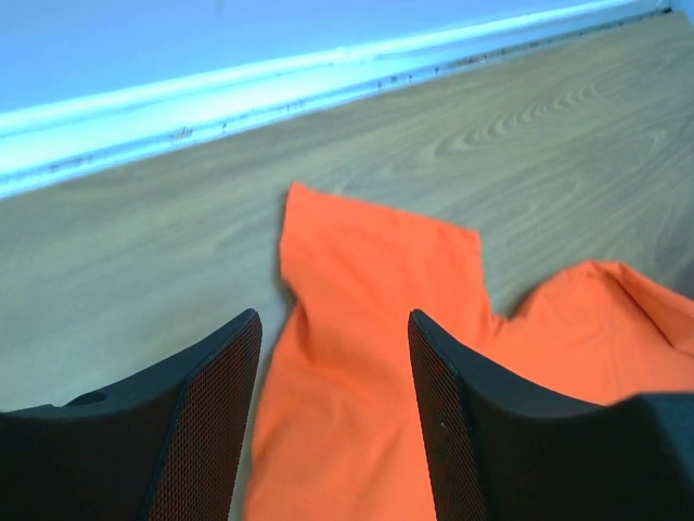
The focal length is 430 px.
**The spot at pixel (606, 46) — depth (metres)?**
about 0.489 m

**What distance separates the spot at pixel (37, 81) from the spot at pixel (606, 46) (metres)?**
about 0.559 m

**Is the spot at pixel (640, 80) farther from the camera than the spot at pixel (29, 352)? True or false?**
true

